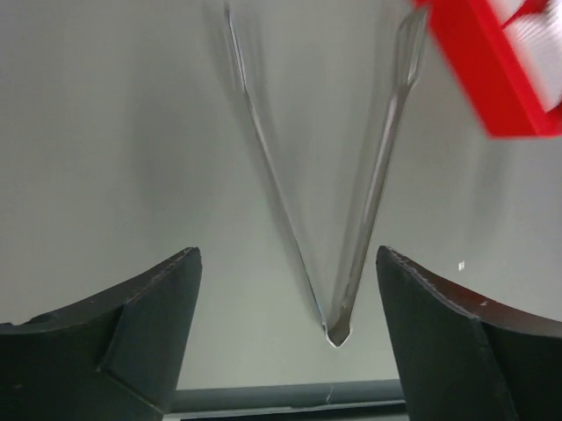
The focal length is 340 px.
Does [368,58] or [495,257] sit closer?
[368,58]

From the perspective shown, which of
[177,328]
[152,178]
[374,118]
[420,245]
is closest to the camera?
[177,328]

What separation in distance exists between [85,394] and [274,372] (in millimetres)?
262

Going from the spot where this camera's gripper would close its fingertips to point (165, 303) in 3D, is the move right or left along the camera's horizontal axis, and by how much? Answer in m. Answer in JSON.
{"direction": "left", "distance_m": 0.039}

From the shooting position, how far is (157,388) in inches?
3.96

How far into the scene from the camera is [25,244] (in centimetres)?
24.7

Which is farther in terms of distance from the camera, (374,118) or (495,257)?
(495,257)

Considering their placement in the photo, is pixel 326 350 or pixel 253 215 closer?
pixel 253 215

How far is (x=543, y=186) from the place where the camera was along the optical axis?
12.47 inches

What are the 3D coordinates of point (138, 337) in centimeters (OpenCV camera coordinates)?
(-3.8, 3.3, 8.9)

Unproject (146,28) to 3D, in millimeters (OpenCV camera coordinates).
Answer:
(-95, -125, 232)

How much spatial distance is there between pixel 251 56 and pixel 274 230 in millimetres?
132

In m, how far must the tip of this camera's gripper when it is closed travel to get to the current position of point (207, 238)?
0.14

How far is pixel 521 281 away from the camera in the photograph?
33.5cm

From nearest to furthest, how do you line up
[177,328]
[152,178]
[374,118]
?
[177,328] → [152,178] → [374,118]

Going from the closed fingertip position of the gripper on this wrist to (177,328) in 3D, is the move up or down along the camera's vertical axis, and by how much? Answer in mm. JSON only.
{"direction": "down", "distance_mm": 22}

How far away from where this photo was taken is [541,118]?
24.6cm

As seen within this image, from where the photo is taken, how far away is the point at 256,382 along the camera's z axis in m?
0.30

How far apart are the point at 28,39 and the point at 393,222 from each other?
298mm

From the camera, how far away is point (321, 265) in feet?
0.96

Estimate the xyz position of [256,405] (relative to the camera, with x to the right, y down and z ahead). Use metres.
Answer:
(-0.027, 0.184, 0.321)

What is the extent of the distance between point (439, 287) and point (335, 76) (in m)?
0.21

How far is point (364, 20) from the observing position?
0.845 feet

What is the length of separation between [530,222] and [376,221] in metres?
0.16

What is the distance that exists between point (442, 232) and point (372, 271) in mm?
72

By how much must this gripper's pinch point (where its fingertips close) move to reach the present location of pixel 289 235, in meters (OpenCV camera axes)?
(0.002, 0.001, 0.132)

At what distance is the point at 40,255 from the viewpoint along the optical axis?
250mm
